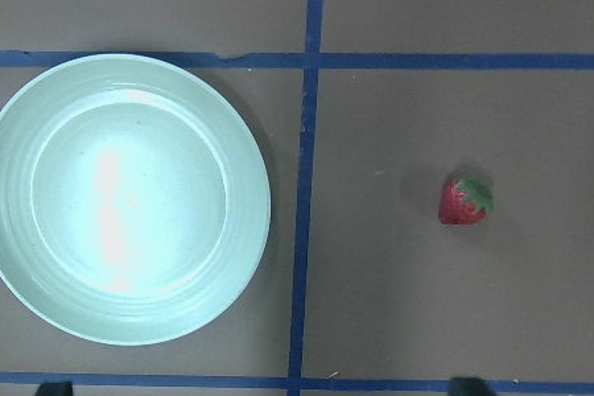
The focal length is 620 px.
With pixel x increasing to the right, is the image centre's x minus the strawberry located at x=466, y=198's x-coordinate positive or negative?

negative

Moving the pale mint plate located at x=123, y=184 which way, left or right, would make it less off-centre in the picture?

right

